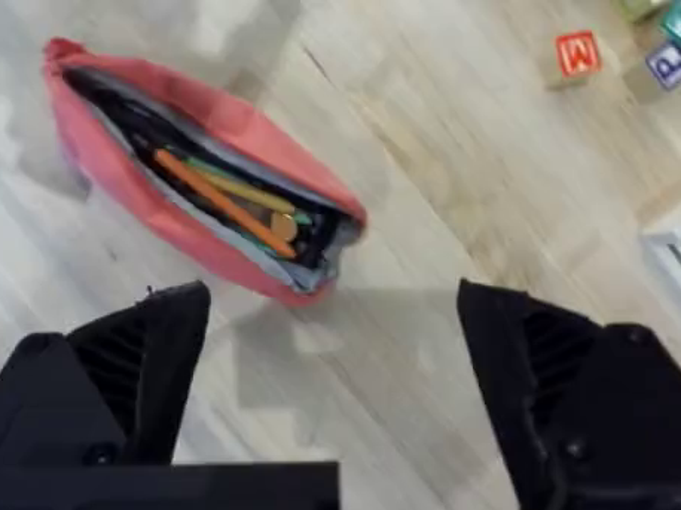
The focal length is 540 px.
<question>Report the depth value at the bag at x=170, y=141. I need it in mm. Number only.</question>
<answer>365</answer>
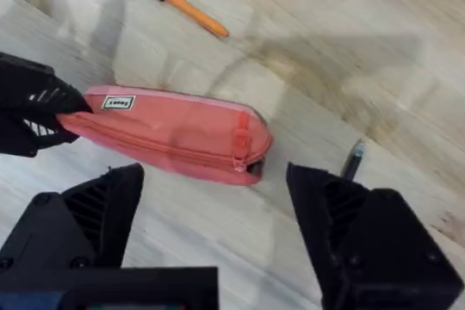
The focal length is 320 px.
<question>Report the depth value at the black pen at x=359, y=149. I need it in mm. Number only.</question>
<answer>369</answer>
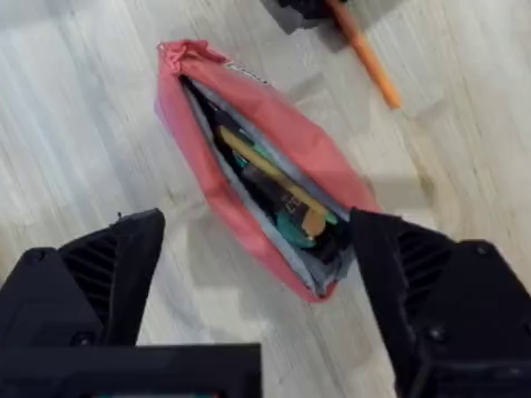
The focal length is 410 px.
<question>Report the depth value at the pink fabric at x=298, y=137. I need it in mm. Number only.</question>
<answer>290</answer>
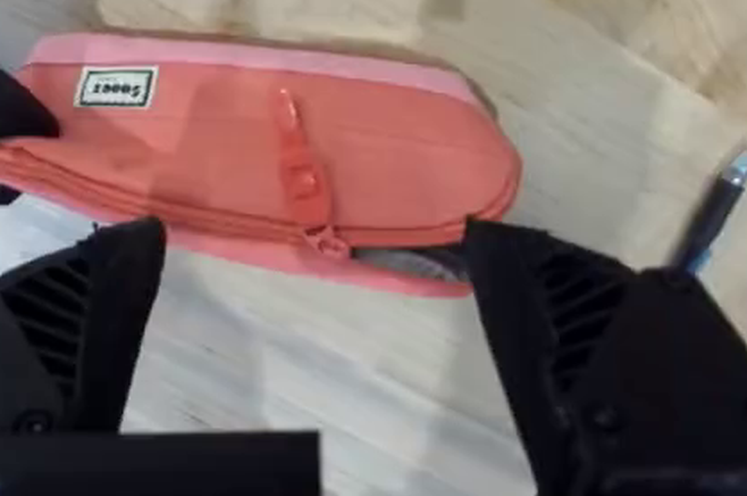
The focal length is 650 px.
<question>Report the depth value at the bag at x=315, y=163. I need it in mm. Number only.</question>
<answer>254</answer>
